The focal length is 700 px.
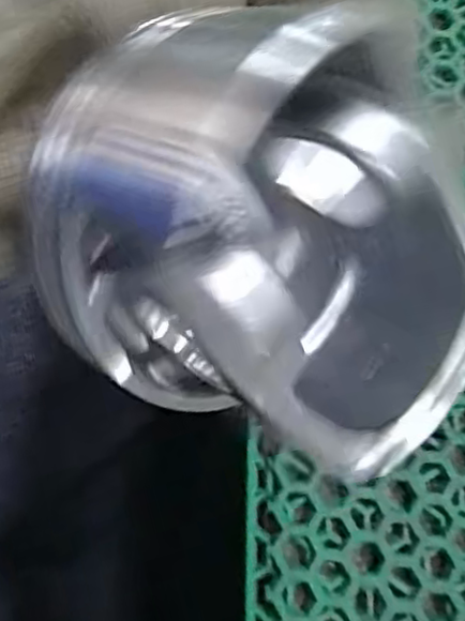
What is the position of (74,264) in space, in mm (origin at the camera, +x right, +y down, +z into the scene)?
(-27, -8, 116)

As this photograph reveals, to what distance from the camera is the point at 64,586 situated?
0.439 m

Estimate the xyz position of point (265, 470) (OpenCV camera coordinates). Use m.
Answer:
(0.008, 0.048, 0.238)

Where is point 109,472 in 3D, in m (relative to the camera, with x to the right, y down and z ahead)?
(-0.073, 0.089, 0.420)

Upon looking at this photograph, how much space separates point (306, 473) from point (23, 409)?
0.203 metres

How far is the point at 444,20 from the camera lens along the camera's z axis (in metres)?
0.262

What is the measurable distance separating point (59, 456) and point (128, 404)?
0.153 feet

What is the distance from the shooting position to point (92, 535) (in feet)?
1.434

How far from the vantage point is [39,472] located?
395 mm

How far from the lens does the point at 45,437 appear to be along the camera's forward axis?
394 mm

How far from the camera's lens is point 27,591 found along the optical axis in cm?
43.4

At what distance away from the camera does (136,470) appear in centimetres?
42.4

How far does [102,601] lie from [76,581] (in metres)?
0.018

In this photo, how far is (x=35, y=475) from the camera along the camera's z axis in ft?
1.295

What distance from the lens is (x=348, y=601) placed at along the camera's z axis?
23.5 centimetres
